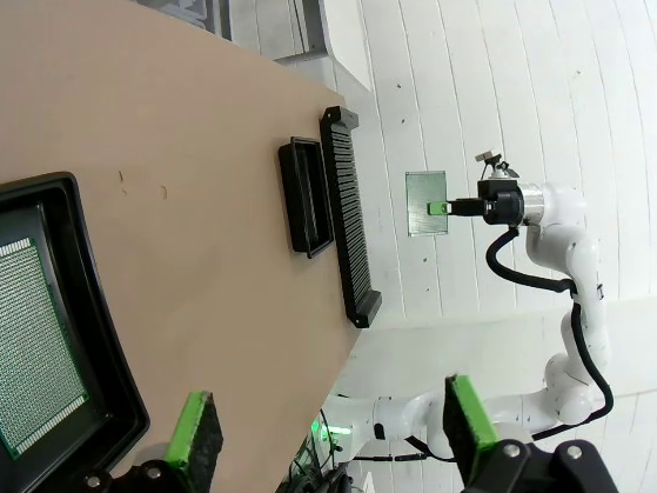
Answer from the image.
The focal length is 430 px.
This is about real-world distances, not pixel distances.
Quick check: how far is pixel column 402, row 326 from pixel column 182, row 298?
185.6 centimetres.
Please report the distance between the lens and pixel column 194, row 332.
39.5 centimetres.
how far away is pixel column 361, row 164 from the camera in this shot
204.2 centimetres.
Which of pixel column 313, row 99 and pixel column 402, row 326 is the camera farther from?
Pixel column 402, row 326.
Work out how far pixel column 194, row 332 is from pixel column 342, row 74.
178.7 centimetres.
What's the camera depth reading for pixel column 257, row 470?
47.0 centimetres.
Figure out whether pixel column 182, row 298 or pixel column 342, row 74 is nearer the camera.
Pixel column 182, row 298.
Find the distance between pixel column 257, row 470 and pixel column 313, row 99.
67.7 centimetres.
